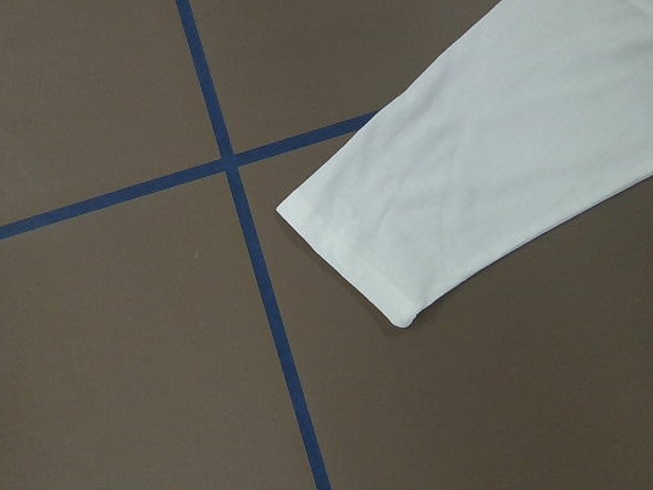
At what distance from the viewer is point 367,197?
417 millimetres

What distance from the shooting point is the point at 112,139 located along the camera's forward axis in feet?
1.40

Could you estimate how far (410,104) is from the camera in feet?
1.38

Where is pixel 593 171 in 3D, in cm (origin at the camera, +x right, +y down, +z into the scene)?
(19.3, -5.3, 41.2)

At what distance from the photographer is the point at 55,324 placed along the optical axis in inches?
16.62

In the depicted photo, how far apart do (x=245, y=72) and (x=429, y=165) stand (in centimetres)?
15.5

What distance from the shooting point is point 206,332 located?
418 mm

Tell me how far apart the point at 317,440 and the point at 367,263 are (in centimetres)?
13.2

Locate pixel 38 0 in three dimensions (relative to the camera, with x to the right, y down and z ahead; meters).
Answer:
(-0.225, -0.191, 0.435)

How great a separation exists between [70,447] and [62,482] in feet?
0.08

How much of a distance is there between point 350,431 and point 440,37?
0.30 metres

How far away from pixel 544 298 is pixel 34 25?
0.44 m

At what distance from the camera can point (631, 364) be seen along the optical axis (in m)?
0.41

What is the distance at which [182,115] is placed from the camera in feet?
1.40

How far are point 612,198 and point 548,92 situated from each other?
3.53 inches

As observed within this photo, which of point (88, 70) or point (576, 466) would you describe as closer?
point (576, 466)

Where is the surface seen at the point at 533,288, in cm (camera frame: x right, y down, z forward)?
(14.9, 3.1, 41.0)

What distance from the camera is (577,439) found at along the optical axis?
0.40 m

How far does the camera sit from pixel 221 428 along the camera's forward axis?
1.356ft
